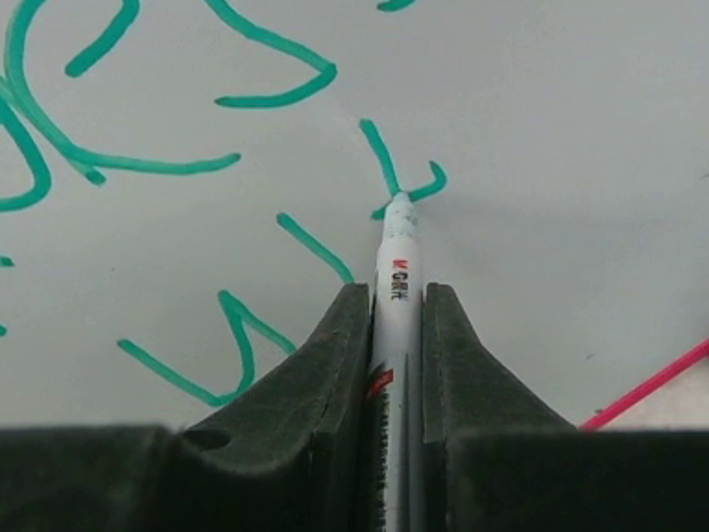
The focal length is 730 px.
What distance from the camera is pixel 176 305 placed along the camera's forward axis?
0.599 ft

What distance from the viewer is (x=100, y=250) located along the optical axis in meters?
0.169

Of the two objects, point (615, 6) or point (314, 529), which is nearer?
point (314, 529)

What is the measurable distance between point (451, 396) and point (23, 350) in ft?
0.420

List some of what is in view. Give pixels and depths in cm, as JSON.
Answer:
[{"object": "marker", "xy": [401, 248], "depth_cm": 15.4}]

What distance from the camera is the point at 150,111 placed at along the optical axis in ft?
0.491

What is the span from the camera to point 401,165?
0.170 meters

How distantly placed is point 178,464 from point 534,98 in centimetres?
14.5

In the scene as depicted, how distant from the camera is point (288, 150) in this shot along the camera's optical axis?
16.2 cm

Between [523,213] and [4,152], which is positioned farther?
[523,213]

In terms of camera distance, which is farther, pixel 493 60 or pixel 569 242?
pixel 569 242

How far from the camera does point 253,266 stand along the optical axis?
7.08 inches

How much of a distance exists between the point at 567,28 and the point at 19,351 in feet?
0.488

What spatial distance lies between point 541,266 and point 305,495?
150 millimetres

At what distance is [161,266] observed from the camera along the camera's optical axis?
6.87 inches

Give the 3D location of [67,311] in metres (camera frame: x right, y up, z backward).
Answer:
(-0.066, -0.010, -0.177)

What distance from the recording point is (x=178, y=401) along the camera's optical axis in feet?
0.663

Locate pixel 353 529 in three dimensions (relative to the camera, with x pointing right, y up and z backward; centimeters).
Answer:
(0.0, -3.5, -9.9)
